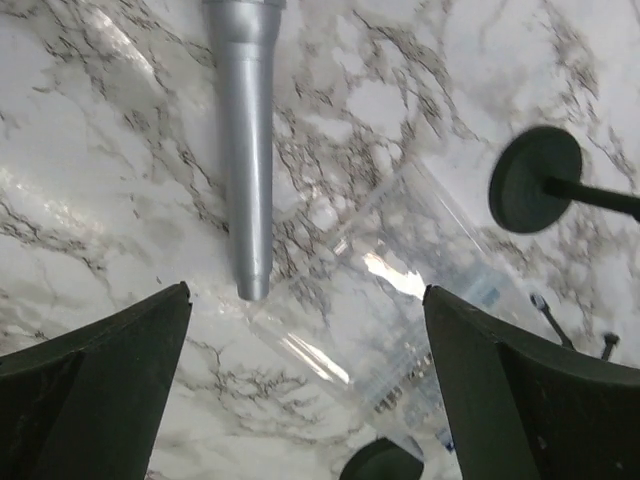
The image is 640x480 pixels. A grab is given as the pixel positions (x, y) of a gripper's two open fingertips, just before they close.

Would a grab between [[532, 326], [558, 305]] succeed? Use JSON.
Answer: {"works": true}

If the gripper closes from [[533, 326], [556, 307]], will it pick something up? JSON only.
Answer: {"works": true}

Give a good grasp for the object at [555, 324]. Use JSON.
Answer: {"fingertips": [[536, 326], [554, 313]]}

